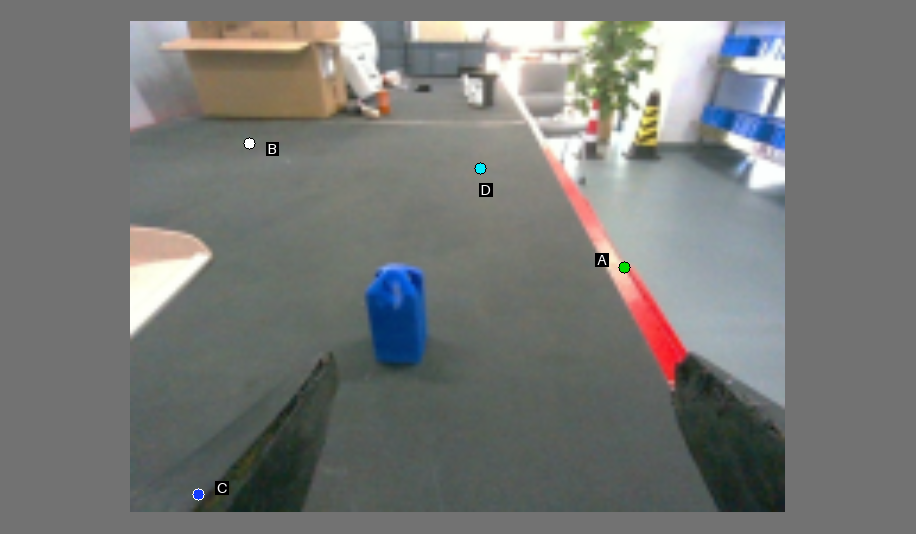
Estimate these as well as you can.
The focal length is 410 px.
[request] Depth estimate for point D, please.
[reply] 97.0 cm
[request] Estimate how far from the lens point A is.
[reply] 57.4 cm
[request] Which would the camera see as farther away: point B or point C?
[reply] point B
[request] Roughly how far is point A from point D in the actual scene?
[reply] 50.0 cm
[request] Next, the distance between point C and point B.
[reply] 129.0 cm
